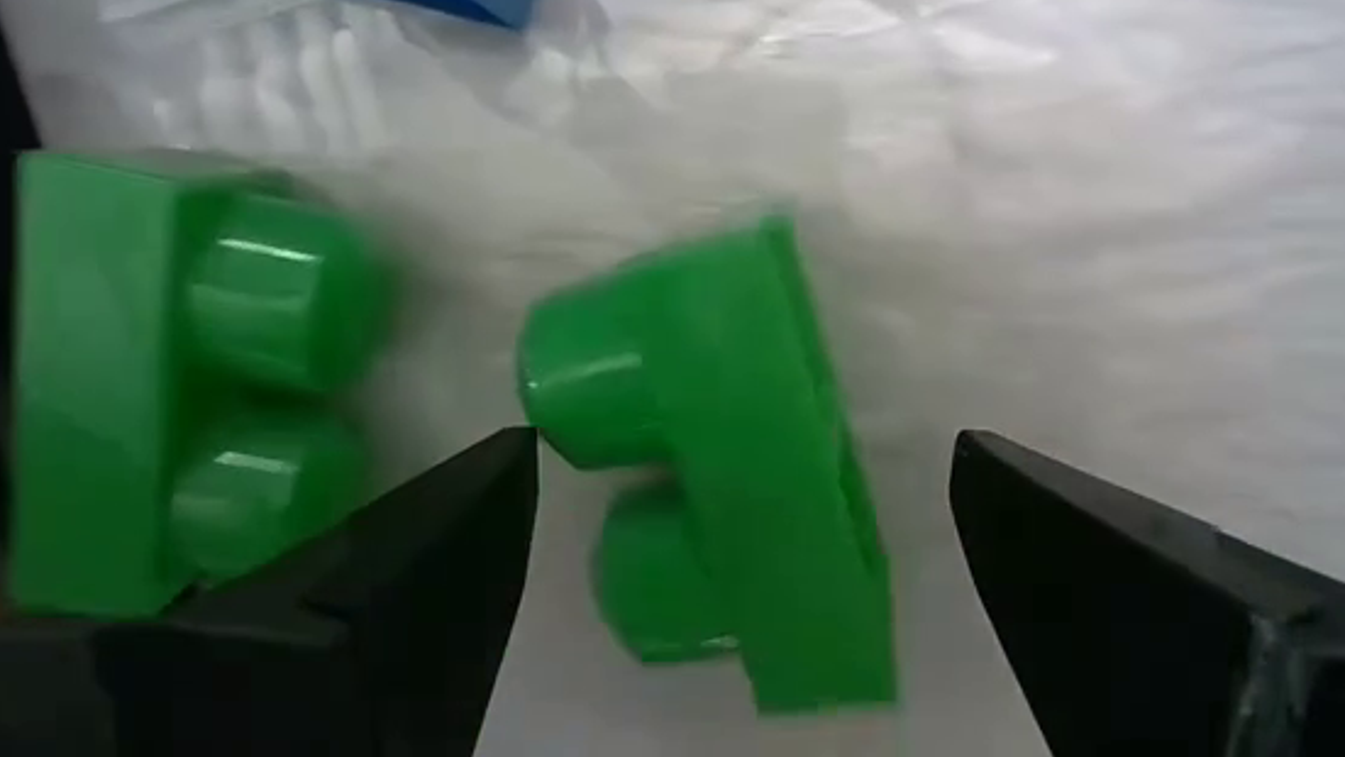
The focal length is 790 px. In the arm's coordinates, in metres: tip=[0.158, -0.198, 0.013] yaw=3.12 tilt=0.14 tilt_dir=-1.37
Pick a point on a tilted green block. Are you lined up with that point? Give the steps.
Tilted green block: pixel (713, 479)
Where the gripper would land: (722, 466)
Gap right in the image ≈ -0.002 m
Gap up in the image ≈ 0.002 m
Image right, in the arm's axes = (cos(yaw), sin(yaw)) = (cos(3.12), sin(3.12)) = (-1.000, 0.022)
Image up, in the arm's axes = (-sin(yaw), cos(yaw)) = (-0.022, -1.000)
Move = gap right × image right + gap up × image up = -0.002 × (-1.000, 0.022) + 0.002 × (-0.022, -1.000) = (0.002, -0.002) m
New position = tip + move = (0.158, -0.198) + (0.002, -0.002) = (0.160, -0.200) m
Length of the move = √(0.002² + (-0.002)²) = 0.003 m
Lined up (within 0.02 m)? 0.003 < 0.02, so yes
